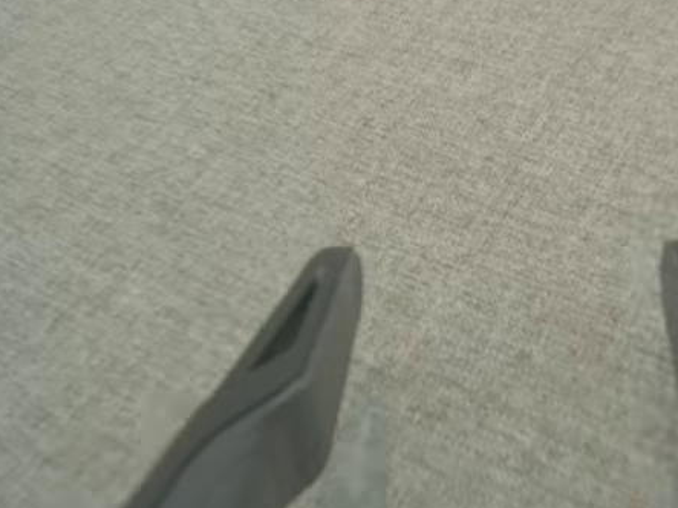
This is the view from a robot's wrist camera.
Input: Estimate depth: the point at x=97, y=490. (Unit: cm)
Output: 12.5 cm
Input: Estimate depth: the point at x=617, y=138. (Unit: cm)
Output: 14.2 cm
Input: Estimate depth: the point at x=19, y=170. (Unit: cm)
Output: 17.8 cm
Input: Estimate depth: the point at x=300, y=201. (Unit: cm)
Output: 15.1 cm
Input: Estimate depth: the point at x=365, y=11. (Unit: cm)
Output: 18.9 cm
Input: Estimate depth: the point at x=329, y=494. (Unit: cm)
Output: 11.4 cm
